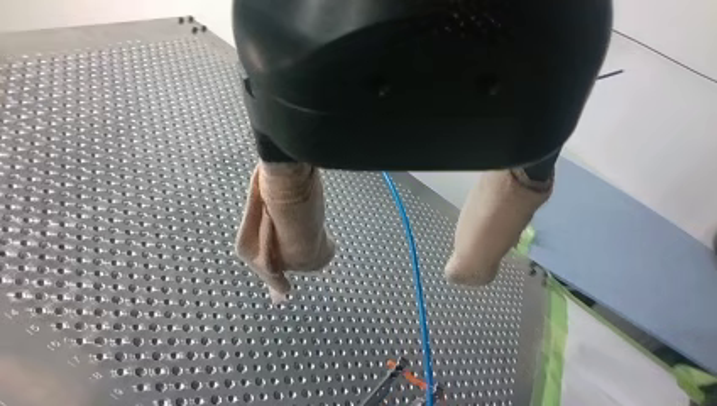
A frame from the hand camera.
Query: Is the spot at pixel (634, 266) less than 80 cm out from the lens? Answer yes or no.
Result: no
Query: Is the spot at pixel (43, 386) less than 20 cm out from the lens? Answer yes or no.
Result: no
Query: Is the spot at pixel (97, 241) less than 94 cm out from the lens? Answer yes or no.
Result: yes
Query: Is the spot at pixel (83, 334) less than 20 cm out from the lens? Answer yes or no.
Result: no
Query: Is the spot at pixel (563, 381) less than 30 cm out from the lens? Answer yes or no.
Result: no
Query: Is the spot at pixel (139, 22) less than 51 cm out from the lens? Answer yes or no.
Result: no
